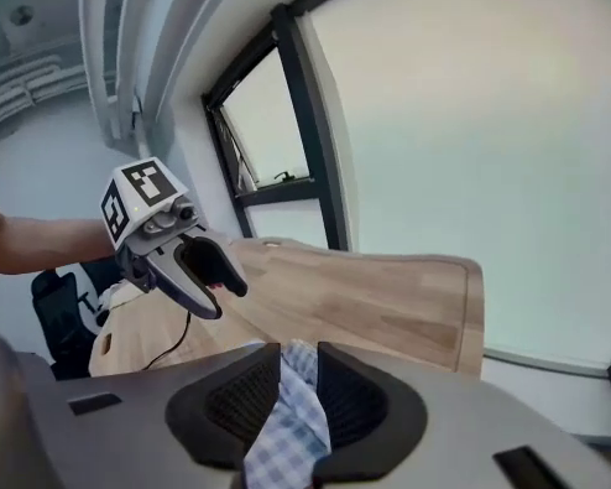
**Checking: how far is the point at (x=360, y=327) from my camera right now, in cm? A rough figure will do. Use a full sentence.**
In camera coordinates, the point at (x=360, y=327) has a depth of 29 cm.

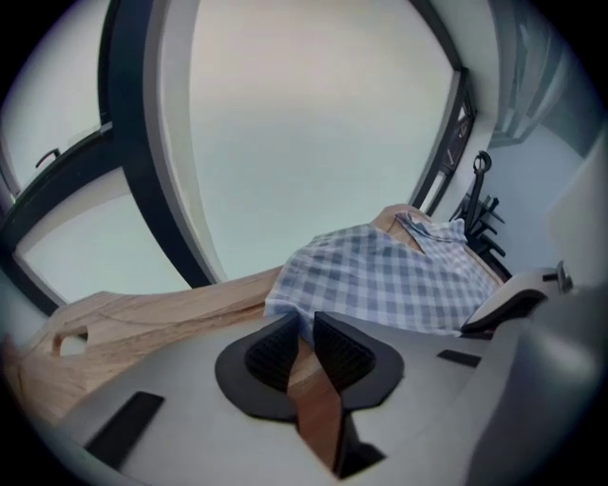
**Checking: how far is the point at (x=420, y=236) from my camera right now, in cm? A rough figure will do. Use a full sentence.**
In camera coordinates, the point at (x=420, y=236) has a depth of 22 cm.

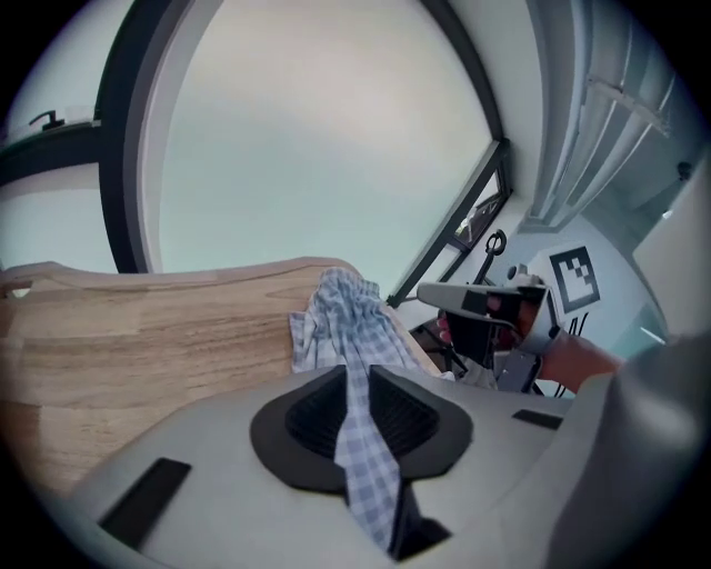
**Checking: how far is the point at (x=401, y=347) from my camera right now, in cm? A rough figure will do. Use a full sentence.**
In camera coordinates, the point at (x=401, y=347) has a depth of 27 cm.

